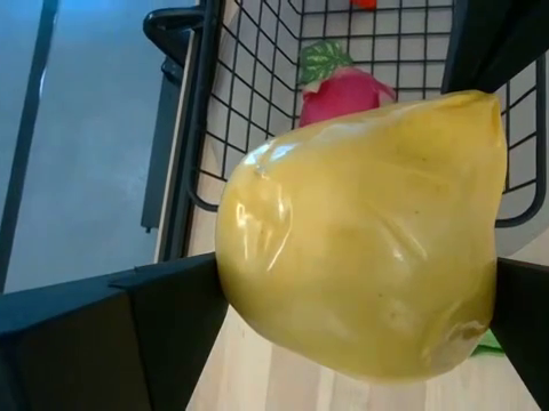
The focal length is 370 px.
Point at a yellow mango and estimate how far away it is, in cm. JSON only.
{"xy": [355, 228], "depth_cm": 8.0}
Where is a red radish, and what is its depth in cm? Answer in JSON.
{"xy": [344, 94], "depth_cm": 27.0}
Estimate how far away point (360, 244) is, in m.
0.080
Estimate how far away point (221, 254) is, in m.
0.093
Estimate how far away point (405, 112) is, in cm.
9.7
